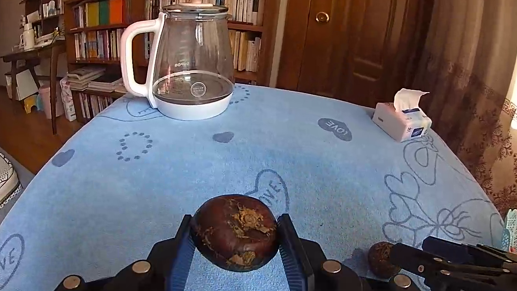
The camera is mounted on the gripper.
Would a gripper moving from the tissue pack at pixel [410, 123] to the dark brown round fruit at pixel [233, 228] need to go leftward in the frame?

yes

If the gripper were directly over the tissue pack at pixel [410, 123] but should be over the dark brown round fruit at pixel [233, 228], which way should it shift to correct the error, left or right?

left

